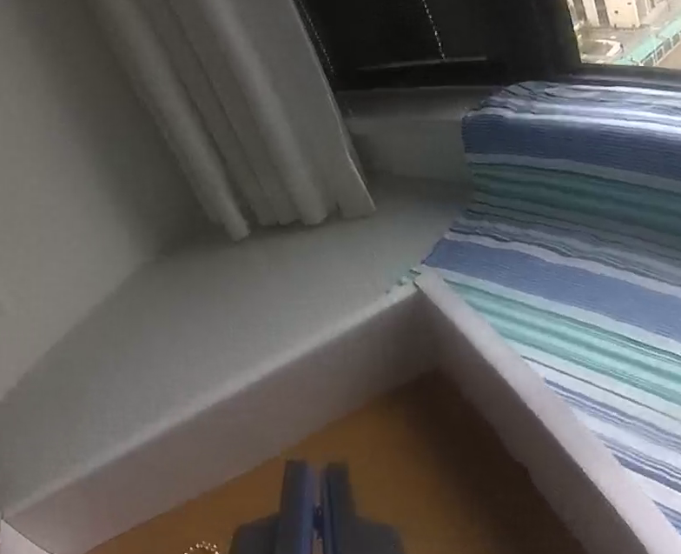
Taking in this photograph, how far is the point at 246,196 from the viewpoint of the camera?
83.9 centimetres

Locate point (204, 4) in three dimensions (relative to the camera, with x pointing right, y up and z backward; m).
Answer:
(-0.170, 0.356, -0.615)

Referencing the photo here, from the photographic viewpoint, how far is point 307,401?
1.499 ft

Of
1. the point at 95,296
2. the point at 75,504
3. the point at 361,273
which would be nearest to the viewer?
the point at 75,504

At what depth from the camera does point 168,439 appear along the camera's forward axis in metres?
0.425

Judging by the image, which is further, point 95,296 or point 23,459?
point 95,296

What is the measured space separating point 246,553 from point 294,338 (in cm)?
52.2

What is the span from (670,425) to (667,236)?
9.44 inches

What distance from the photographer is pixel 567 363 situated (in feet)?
1.442

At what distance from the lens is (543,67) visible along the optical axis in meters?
0.636

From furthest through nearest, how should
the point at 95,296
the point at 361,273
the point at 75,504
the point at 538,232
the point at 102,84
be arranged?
the point at 95,296, the point at 102,84, the point at 361,273, the point at 538,232, the point at 75,504

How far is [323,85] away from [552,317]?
39.9cm

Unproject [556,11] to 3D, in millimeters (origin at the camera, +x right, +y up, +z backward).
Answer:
(273, 341, -581)

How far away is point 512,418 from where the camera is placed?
13.94 inches

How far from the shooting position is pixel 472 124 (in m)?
0.630

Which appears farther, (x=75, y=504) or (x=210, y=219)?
(x=210, y=219)

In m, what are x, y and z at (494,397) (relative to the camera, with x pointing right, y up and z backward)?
(0.113, -0.086, -0.373)

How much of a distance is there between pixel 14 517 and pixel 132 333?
15.20 inches

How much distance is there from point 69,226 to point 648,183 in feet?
2.855

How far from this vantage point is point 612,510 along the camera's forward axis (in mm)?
238

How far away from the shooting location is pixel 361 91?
2.798ft

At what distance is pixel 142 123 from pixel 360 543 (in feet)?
3.046

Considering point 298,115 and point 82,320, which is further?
point 82,320
